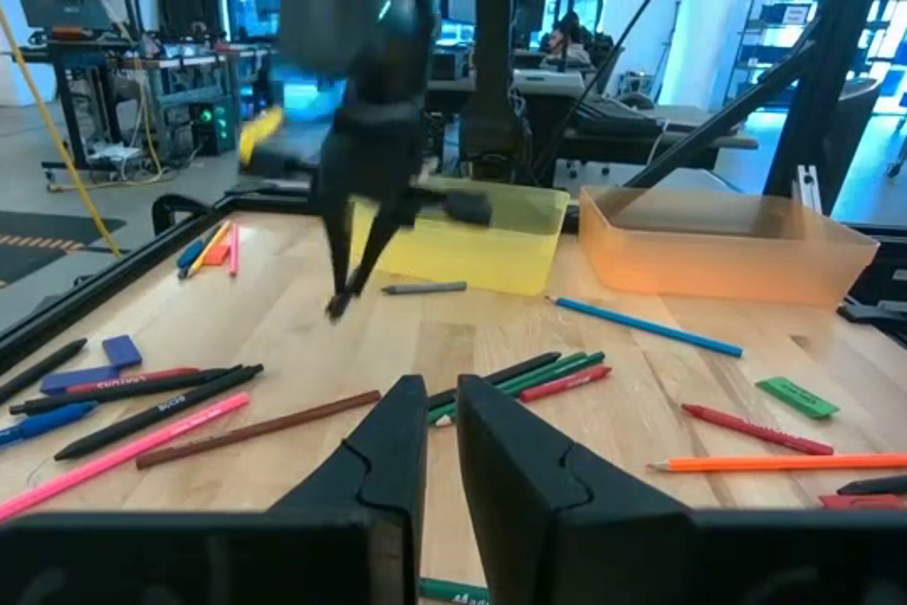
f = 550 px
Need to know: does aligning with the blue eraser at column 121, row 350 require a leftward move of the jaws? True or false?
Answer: true
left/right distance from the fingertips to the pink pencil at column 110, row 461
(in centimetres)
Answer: It's 17.8 centimetres left.
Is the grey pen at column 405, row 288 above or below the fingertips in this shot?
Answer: The grey pen at column 405, row 288 appears above the fingertips in the shot.
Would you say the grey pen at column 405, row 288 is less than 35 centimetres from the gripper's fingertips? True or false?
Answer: false
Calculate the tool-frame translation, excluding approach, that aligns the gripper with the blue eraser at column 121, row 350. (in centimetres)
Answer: It's 22.4 centimetres left and 12.1 centimetres down.
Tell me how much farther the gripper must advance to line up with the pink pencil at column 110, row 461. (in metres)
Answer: Around 0.173 metres to go.
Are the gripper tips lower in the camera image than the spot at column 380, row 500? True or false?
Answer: False.
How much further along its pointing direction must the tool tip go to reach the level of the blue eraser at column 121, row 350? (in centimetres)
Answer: 29.2 centimetres or so.
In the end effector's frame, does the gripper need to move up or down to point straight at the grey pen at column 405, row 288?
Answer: It's down in the gripper's frame.
